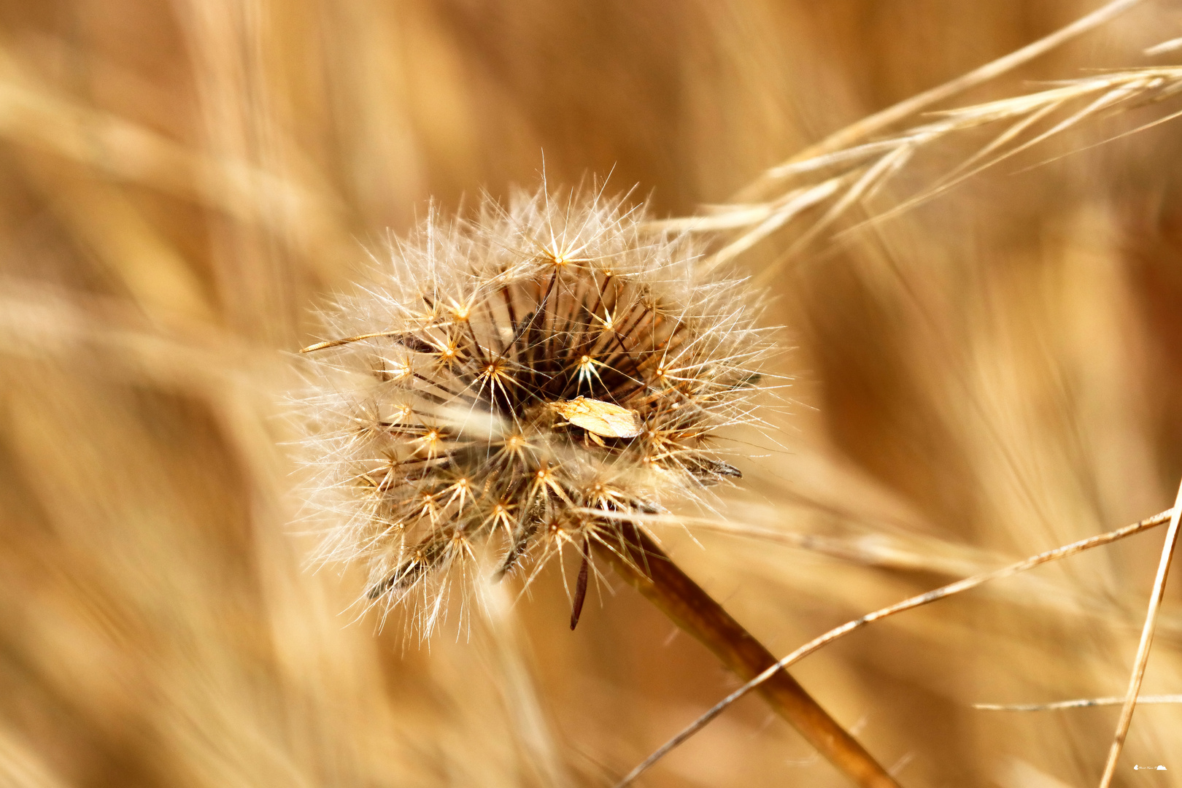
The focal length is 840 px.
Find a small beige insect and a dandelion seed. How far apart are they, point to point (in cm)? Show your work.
Small beige insect: at (600, 419), depth ≈ 5.3 cm
Dandelion seed: at (520, 394), depth ≈ 5.8 cm
Gap across the image ≈ 0.6 cm
Depth gap = 5.8 - 5.3 = 0.5 cm
Total distance = √(gap across the image² + depth gap²) = √(0.6² + 0.5²) = 0.8 cm
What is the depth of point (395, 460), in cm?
5.9
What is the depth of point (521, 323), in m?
0.058
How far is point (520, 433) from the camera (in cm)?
5.5
